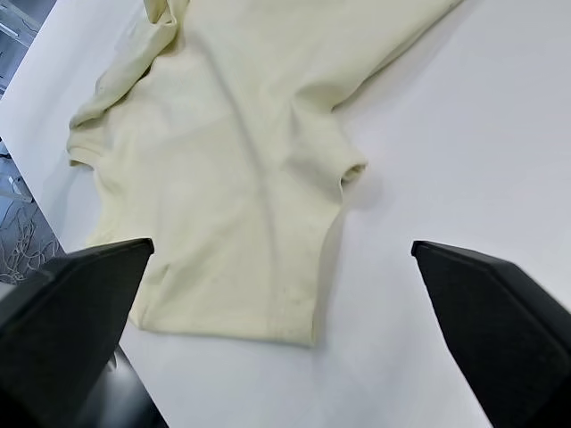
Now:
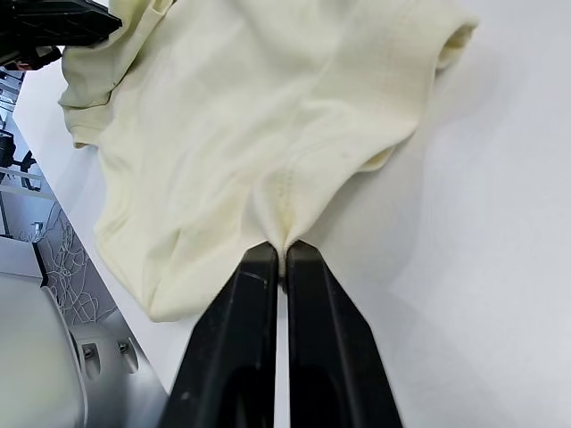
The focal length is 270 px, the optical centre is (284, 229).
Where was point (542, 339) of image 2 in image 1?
[410, 336]
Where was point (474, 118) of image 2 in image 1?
[380, 191]
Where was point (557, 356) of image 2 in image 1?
[418, 347]
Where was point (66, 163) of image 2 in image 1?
[50, 173]
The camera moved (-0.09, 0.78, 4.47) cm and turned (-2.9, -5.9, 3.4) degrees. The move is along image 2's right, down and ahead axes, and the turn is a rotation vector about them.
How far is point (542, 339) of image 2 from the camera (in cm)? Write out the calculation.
In image 1: (410, 336)
Lens distortion: small
Corrected for the turn = (410, 336) rotated by (2.9, 5.9, -3.4) degrees = (449, 317)
Disparity in x = 449 - 542 = -93 px
Pixels from centre = 449 - 284 = 165 px
Depth = (focal length × move right - pixels from centre × move ahead) / disparity = (270 × (-0.09) - 165 × 4.47) / (-93) = (-24.3 - 737.55) / (-93) = -761.85 / (-93) = 8.2 cm
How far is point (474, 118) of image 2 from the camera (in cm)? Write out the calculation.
In image 1: (380, 191)
Lens distortion: small
Corrected for the turn = (380, 191) rotated by (2.9, 5.9, -3.4) degrees = (411, 168)
Disparity in x = 411 - 474 = -63 px
Pixels from centre = 411 - 284 = 127 px
Depth = (focal length × move right - pixels from centre × move ahead) / disparity = (270 × (-0.09) - 127 × 4.47) / (-63) = (-24.3 - 567.69) / (-63) = -591.99 / (-63) = 9.4 cm
